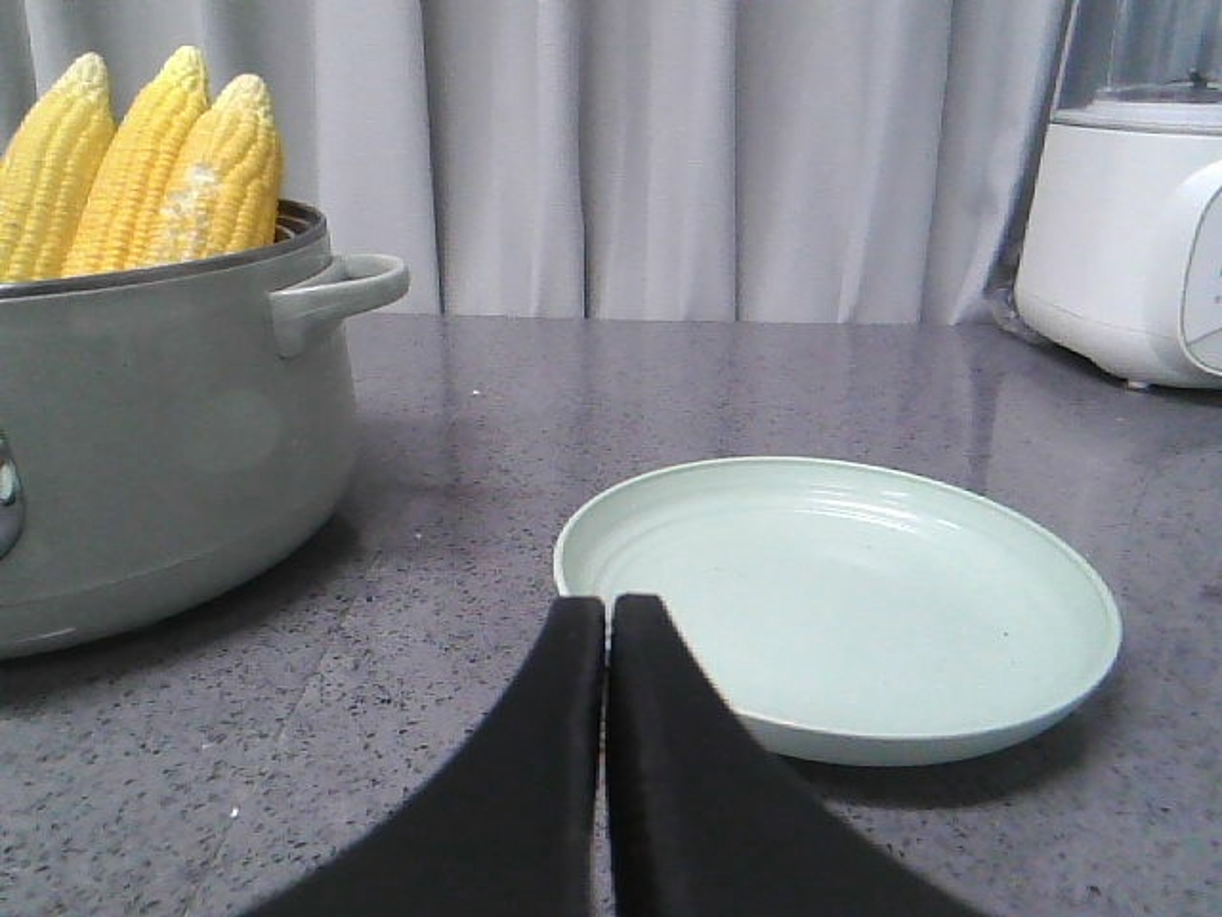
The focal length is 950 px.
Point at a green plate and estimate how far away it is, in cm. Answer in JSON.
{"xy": [881, 616], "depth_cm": 36.2}
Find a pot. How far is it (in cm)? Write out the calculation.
Position in the image: (180, 405)
Opposite edges: (147, 270), (238, 582)
Apparent size = sqrt((238 - 147)**2 + (582 - 270)**2) = 325 px
Real size ~ 11.7 cm
Depth = focal length * real size / apparent size = 950 * 11.7 / 325 = 34.2 cm
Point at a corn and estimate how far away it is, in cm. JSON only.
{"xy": [58, 148], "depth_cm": 43.1}
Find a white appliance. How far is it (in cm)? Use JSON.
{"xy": [1117, 281], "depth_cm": 61.8}
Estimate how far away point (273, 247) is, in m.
0.34
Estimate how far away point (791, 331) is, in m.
0.78
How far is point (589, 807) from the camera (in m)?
0.07
